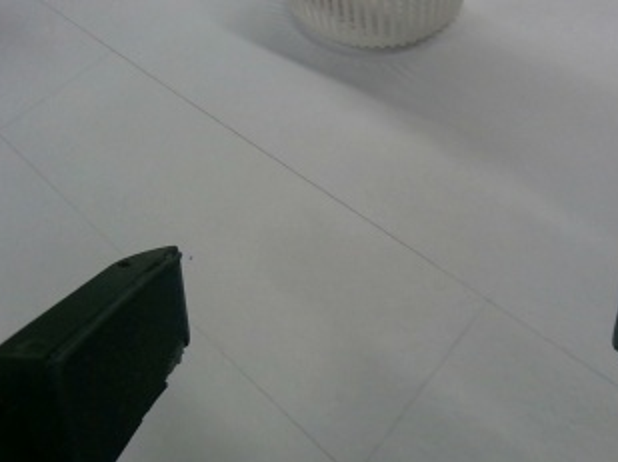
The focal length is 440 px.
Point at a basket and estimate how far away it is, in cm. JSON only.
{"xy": [377, 21], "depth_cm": 25.6}
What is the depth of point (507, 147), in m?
0.228
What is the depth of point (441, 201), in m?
0.216
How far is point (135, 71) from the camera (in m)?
0.293
